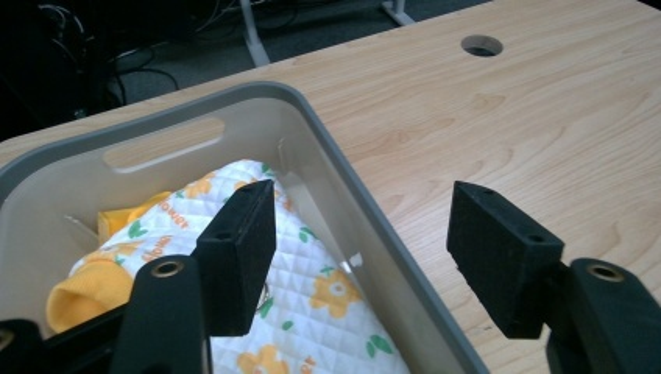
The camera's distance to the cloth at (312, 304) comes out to eight inches.
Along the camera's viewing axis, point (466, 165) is twelve inches out.
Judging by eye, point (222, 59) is sixty-one inches from the camera.
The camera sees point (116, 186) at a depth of ten inches.
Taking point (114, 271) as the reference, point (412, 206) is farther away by three inches.
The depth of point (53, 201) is nine inches.
